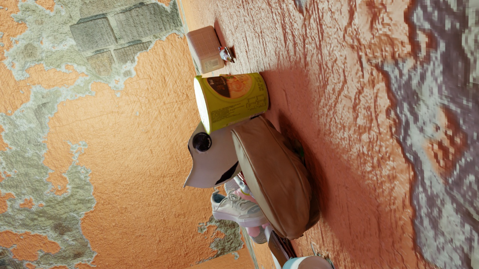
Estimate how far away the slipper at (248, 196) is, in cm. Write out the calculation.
Opposite edges: (232, 179), (265, 242)
Real span across the line of sight: about 24.3 cm
Apparent span = sqrt((265 - 232)^2 + (242 - 179)^2) = 71 px
Focal length: about 340 px
Depth = focal length * real span / apparent span = 340 * 24.3 / 71 = 116.4 cm
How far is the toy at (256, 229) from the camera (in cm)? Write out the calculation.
Opposite edges: (233, 191), (258, 234)
Real span across the line of sight: about 15.9 cm
Apparent span = sqrt((258 - 233)^2 + (234 - 191)^2) = 50 px
Depth = focal length * real span / apparent span = 340 * 15.9 / 50 = 108.1 cm
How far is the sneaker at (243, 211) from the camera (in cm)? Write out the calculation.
Opposite edges: (211, 205), (268, 222)
Real span across the line of sight: about 17.1 cm
Apparent span = sqrt((268 - 211)^2 + (222 - 205)^2) = 59 px
Depth = focal length * real span / apparent span = 340 * 17.1 / 59 = 98.5 cm
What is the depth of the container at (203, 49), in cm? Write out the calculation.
Opposite edges: (199, 28), (212, 71)
Real span across the line of sight: about 13.8 cm
Apparent span = sqrt((212 - 199)^2 + (71 - 28)^2) = 45 px
Depth = focal length * real span / apparent span = 340 * 13.8 / 45 = 104.3 cm
